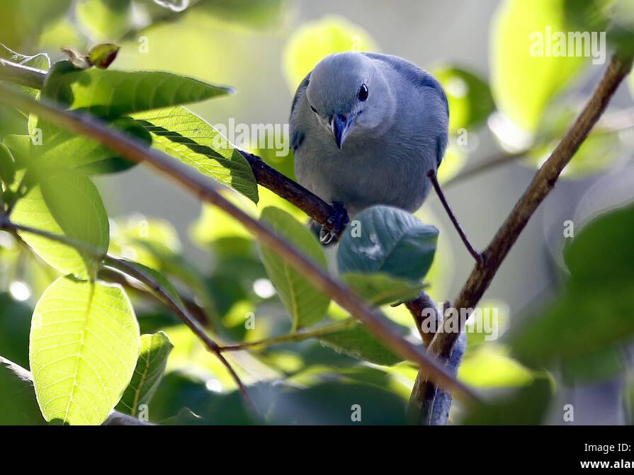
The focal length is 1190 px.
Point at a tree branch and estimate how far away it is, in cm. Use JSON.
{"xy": [518, 224], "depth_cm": 49.2}
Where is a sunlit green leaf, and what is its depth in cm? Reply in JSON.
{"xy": [536, 39], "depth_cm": 59.6}
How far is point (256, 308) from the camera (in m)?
0.659
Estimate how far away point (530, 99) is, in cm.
63.5
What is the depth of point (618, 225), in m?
0.344
